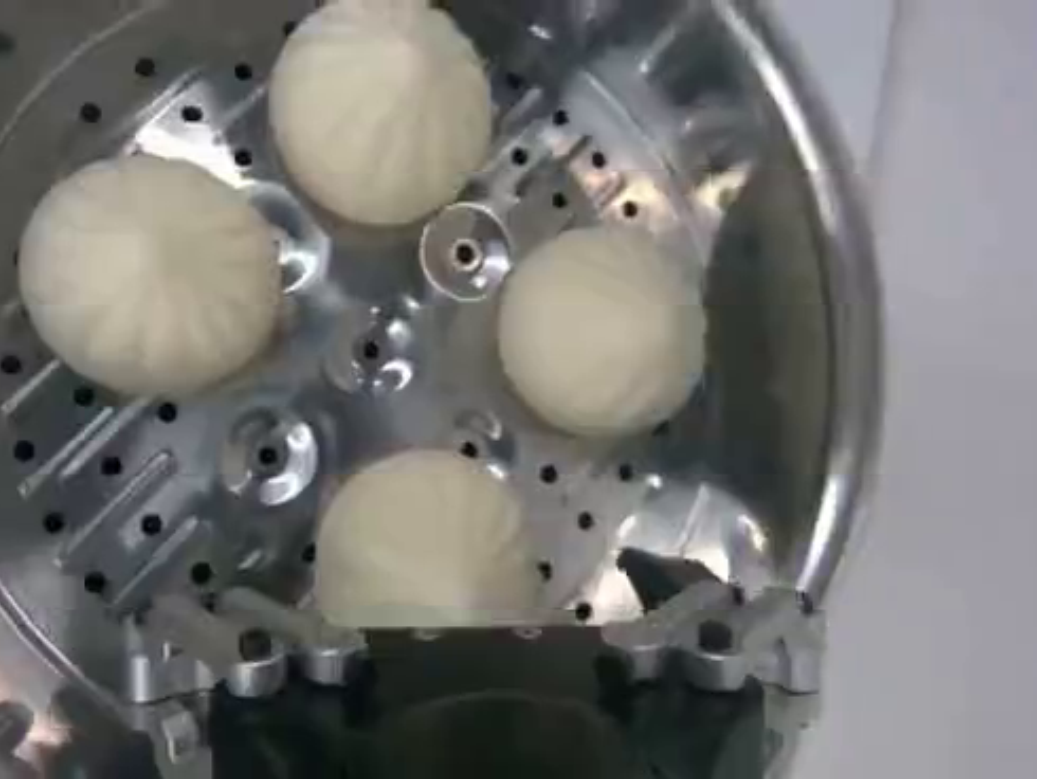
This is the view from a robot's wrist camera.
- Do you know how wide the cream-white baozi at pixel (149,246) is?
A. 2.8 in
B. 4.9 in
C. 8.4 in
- A. 2.8 in
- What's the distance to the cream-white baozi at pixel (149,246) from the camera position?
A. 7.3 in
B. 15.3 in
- A. 7.3 in
